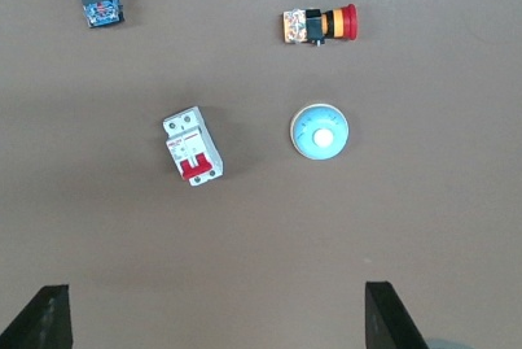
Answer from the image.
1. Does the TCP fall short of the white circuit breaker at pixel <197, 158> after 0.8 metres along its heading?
No.
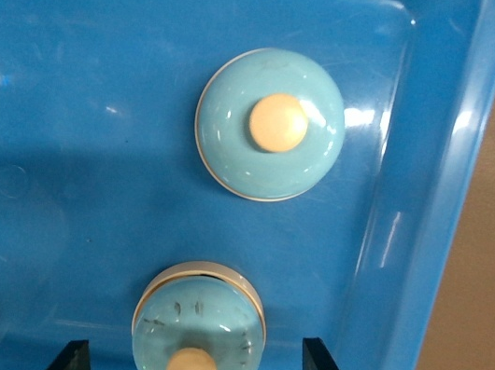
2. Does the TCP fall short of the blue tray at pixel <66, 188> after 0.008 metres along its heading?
Yes.
